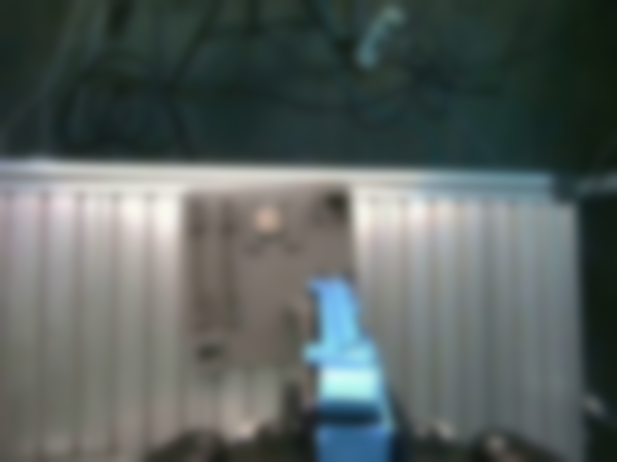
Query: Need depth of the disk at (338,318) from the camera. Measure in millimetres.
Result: 160
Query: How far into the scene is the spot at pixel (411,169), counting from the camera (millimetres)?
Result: 1456
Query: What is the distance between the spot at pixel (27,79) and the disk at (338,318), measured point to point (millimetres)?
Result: 1549
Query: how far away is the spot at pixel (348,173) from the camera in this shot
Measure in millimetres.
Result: 541
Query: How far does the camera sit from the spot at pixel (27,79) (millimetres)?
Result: 1317
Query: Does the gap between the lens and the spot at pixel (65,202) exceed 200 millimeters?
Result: yep
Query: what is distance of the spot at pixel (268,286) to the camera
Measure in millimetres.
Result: 504
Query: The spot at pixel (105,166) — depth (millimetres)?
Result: 501
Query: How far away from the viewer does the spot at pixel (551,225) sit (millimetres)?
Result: 571
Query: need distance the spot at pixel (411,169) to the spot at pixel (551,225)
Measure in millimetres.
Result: 909
